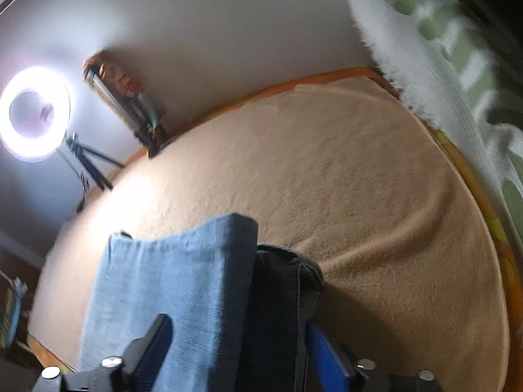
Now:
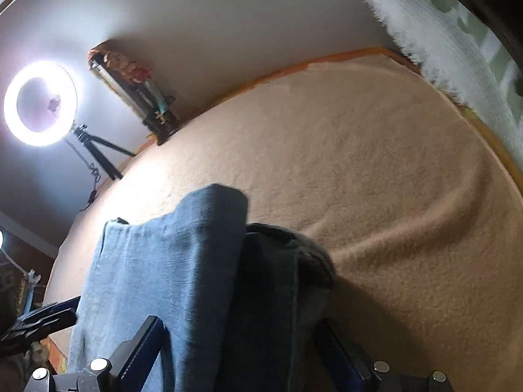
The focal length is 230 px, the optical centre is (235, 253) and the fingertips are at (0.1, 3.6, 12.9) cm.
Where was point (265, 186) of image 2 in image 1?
[260, 206]
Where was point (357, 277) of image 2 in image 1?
[340, 282]
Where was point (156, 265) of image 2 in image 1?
[176, 276]
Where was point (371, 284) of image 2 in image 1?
[351, 287]
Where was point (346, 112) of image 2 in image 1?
[331, 138]
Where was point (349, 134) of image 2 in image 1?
[333, 160]
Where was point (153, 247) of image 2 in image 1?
[171, 260]
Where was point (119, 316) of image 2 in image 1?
[137, 323]
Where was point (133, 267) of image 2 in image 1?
[149, 278]
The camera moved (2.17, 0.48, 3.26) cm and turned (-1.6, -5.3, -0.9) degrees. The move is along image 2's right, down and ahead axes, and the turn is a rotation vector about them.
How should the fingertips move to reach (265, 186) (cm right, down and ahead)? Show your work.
Same point in image 1: (260, 206)
Lens distortion: small
Corrected for the turn = (260, 206) rotated by (1.6, 5.3, 0.9) degrees = (283, 199)
Disparity in x = 283 − 265 = 18 px
Pixels from centre = 283 − 235 = 48 px
Depth = (focal length × move right − pixels from centre × move ahead) ÷ disparity = (230 × 2.17 − 48 × 3.26) ÷ 18 = (499.1 − 156.48) ÷ 18 = 342.62 ÷ 18 = 19.0 cm
Right of the camera ≈ 2.6 cm
Down from the camera ≈ -5.8 cm
Offset = (right, down, depth) − fingertips = (2.6, -5.8, 19.0) − (0.1, 3.6, 12.9) = (2.5, -9.4, 6.1) cm
Between the fingers? no
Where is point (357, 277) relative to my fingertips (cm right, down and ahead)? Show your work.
Same point in image 1: (340, 282)
Lens distortion: too large to triangulate
Depth ≈ 11.6 cm
Right of the camera ≈ 6.9 cm
Down from the camera ≈ 1.3 cm
Offset = (right, down, depth) − fingertips = (6.9, 1.3, 11.6) − (0.1, 3.6, 12.9) = (6.8, -2.3, -1.3) cm
Between the fingers? no
